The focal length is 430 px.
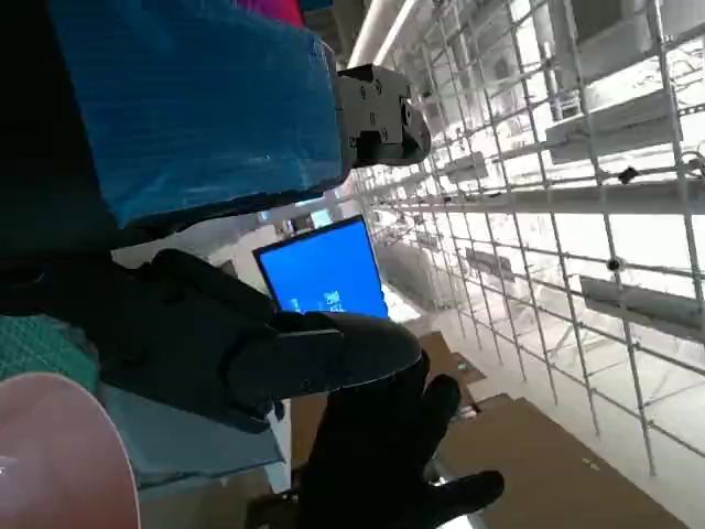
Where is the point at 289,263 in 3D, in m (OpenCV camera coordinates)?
(-0.188, -0.010, 1.311)

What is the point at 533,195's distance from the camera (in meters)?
3.785

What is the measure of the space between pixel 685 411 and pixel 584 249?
1.344m

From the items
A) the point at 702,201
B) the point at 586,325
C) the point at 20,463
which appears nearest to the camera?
the point at 20,463

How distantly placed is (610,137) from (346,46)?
3.950 metres

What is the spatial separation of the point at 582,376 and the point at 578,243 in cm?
126.7

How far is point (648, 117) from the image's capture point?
2494mm

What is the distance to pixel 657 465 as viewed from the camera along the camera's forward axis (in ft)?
9.679

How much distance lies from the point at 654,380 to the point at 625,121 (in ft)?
6.268

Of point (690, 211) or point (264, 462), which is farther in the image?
point (690, 211)

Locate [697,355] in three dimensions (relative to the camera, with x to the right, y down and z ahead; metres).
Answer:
(2.300, 0.585, 2.838)

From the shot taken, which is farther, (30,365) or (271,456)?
(271,456)

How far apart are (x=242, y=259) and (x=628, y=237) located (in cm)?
280.6

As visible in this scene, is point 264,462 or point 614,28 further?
point 614,28

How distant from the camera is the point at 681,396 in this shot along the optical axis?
9.810 ft

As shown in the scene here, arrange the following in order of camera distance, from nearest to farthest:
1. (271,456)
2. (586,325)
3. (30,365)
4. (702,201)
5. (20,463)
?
(20,463), (30,365), (271,456), (702,201), (586,325)

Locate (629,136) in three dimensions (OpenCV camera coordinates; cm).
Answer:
(173.2, -81.6, 266.1)

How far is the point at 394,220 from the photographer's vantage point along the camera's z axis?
21.090ft

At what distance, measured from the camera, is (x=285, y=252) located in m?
1.302

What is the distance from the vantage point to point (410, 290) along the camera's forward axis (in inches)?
255.69

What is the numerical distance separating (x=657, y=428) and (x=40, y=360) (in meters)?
3.750

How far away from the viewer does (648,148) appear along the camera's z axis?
2618 millimetres

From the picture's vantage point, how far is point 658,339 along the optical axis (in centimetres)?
311.5
